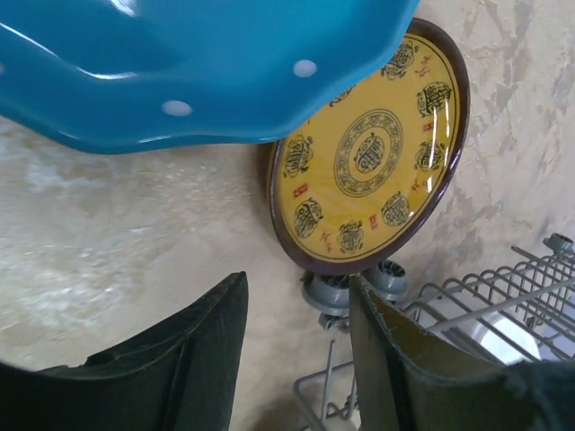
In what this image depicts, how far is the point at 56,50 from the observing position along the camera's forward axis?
0.336 feet

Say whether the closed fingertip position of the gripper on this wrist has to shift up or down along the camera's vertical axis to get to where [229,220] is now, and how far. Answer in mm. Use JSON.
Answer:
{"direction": "up", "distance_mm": 23}

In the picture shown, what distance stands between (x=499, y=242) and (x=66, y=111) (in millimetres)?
436

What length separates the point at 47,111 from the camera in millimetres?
94

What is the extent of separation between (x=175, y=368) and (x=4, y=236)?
11.6cm

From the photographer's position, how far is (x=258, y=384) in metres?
0.281

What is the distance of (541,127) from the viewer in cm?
35.0

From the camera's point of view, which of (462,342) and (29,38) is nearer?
(29,38)

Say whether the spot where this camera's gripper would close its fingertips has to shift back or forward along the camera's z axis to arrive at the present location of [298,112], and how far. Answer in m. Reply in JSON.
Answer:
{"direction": "back", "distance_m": 0.024}

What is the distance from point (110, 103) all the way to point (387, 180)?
7.16 inches

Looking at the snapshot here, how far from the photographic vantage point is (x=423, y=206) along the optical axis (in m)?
0.270

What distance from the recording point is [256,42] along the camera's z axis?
0.403 ft

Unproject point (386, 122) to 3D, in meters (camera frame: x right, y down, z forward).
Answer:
(0.059, -0.055, 0.226)

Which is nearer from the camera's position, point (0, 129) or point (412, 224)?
point (0, 129)

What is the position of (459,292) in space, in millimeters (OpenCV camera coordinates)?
(172, 77, 373)

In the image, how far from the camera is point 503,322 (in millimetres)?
276

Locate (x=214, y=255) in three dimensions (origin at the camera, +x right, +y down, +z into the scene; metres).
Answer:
(-0.038, 0.021, 0.208)

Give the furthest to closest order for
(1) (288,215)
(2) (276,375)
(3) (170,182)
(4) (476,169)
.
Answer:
(4) (476,169) > (2) (276,375) > (1) (288,215) > (3) (170,182)

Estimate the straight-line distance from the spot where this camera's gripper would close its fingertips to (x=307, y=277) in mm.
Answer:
111

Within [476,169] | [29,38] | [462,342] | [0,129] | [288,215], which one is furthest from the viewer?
[476,169]

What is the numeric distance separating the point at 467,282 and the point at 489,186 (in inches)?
4.45

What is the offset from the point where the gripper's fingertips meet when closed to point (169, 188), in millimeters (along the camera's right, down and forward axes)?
(-57, -37, 30)

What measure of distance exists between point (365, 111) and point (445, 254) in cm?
19.9

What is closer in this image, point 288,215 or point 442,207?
point 288,215

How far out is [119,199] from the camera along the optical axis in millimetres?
168

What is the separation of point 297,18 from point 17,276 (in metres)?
0.144

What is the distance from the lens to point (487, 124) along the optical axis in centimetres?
29.7
